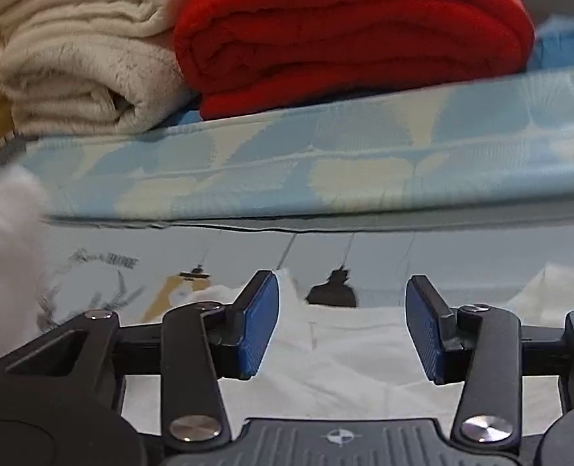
(1) Checking: how far is the printed bedsheet at pixel column 480, row 261 from my camera right now?
A. 286 millimeters
B. 436 millimeters
Solution: B.
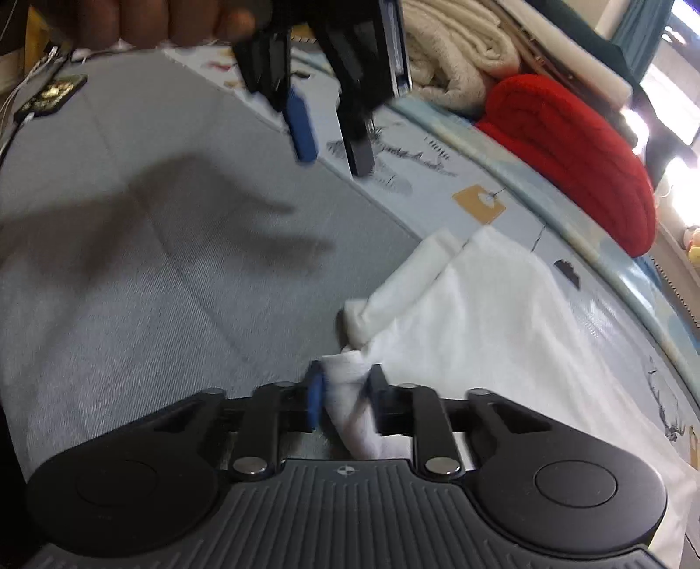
(2) Checking: how far is pixel column 168, row 386 from my camera right now?
A. 258 millimeters
B. 137 millimeters
Solution: B.
